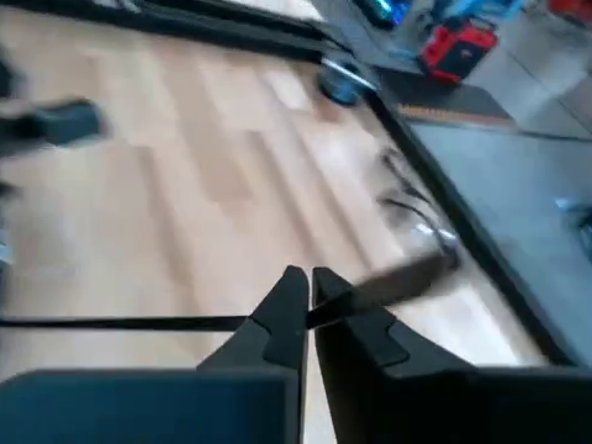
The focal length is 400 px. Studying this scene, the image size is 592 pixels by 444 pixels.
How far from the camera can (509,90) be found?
9.780 feet

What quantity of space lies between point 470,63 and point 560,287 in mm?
1419

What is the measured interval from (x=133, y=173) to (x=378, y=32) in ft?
8.537

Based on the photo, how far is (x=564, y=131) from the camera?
2.956m

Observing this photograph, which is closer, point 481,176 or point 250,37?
point 250,37

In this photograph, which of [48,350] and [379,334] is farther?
[48,350]

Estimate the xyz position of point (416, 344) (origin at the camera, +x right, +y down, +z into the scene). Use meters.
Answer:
(0.019, 0.020, 0.066)

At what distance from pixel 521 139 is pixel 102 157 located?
3.147 metres

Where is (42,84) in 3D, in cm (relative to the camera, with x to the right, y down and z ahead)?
(-19.7, -10.6, 29.7)

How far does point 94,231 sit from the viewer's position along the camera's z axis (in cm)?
24.3

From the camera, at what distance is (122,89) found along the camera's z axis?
335 millimetres

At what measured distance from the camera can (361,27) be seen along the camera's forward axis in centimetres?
251.5

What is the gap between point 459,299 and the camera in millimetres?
366

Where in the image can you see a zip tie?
[112,323]

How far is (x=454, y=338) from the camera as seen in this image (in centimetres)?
33.1

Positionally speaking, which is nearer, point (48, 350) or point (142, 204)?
point (48, 350)

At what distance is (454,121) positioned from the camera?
8.106ft

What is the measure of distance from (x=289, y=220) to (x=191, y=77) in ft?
0.604
